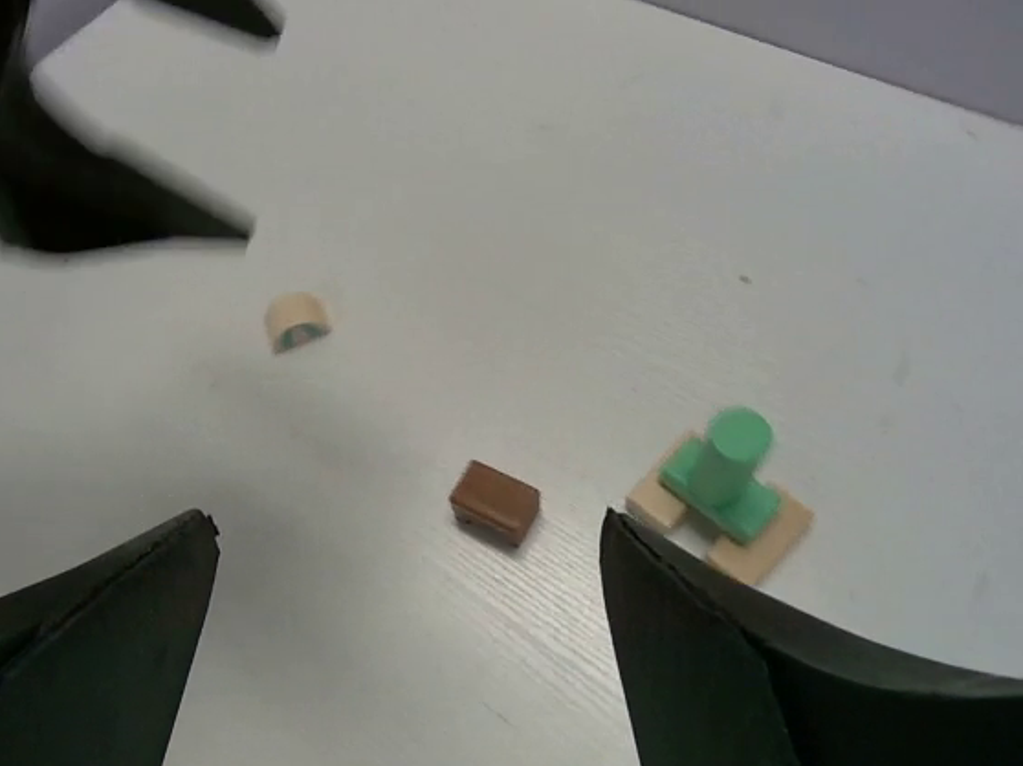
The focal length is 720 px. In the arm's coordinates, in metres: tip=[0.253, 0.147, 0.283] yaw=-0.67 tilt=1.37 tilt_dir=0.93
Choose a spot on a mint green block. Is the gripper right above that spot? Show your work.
Mint green block: pixel (743, 515)
Where the gripper would land: (502, 710)
Gap right in the image ≈ 0.135 m
Gap up in the image ≈ 0.092 m
Image right, in the arm's axes = (cos(yaw), sin(yaw)) = (cos(-0.67), sin(-0.67)) = (0.784, -0.621)
Image up, in the arm's axes = (-sin(yaw), cos(yaw)) = (0.621, 0.784)
Move = gap right × image right + gap up × image up = 0.135 × (0.784, -0.621) + 0.092 × (0.621, 0.784) = (0.163, -0.012) m
Goal = tip + move = (0.253, 0.147) + (0.163, -0.012) = (0.416, 0.135) m
Distance to move = √(0.163² + (-0.012)²) = 0.163 m
Lined up (within 0.02 m)? 0.163 ≥ 0.02, so no
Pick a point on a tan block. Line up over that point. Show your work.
Tan block: pixel (752, 561)
Where the gripper would land: (502, 710)
Gap right in the image ≈ 0.139 m
Gap up in the image ≈ 0.071 m
Image right, in the arm's axes = (cos(yaw), sin(yaw)) = (cos(-0.67), sin(-0.67)) = (0.784, -0.621)
Image up, in the arm's axes = (-sin(yaw), cos(yaw)) = (0.621, 0.784)
Move = gap right × image right + gap up × image up = 0.139 × (0.784, -0.621) + 0.071 × (0.621, 0.784) = (0.153, -0.031) m
Goal = tip + move = (0.253, 0.147) + (0.153, -0.031) = (0.406, 0.116) m
Distance to move = √(0.153² + (-0.031)²) = 0.156 m
Lined up to begin with (within 0.02 m)? 0.156 ≥ 0.02, so no
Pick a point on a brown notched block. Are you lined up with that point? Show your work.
Brown notched block: pixel (492, 501)
Where the gripper would land: (502, 710)
Gap right in the image ≈ 0.001 m
Gap up in the image ≈ 0.108 m
Image right, in the arm's axes = (cos(yaw), sin(yaw)) = (cos(-0.67), sin(-0.67)) = (0.784, -0.621)
Image up, in the arm's axes = (-sin(yaw), cos(yaw)) = (0.621, 0.784)
Move = gap right × image right + gap up × image up = 0.001 × (0.784, -0.621) + 0.108 × (0.621, 0.784) = (0.068, 0.084) m
Goal = tip + move = (0.253, 0.147) + (0.068, 0.084) = (0.321, 0.231) m
Distance to move = √(0.068² + 0.084²) = 0.108 m
Lined up (within 0.02 m)? 0.108 ≥ 0.02, so no
